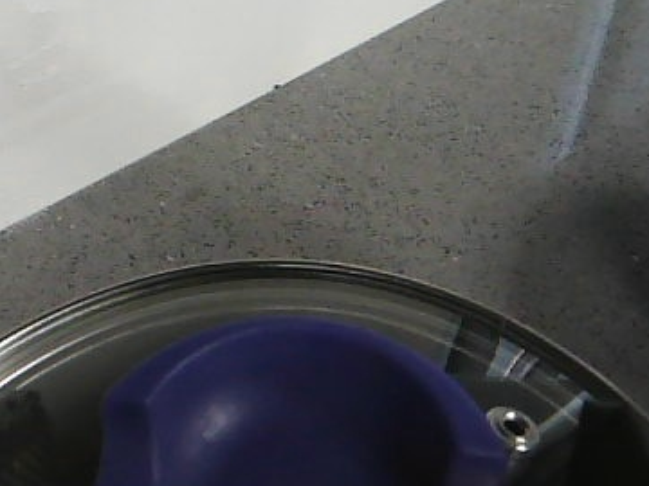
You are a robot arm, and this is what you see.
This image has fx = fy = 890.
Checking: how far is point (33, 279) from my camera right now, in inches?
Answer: About 15.5in from the camera.
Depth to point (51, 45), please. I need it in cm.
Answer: Its depth is about 37.3cm.
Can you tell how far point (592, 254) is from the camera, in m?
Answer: About 0.422m from the camera.
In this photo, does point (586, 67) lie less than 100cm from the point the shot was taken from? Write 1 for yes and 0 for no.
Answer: 1
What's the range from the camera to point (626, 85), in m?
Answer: Looks like 0.522m.
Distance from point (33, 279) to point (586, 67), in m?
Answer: Estimated: 0.341m.
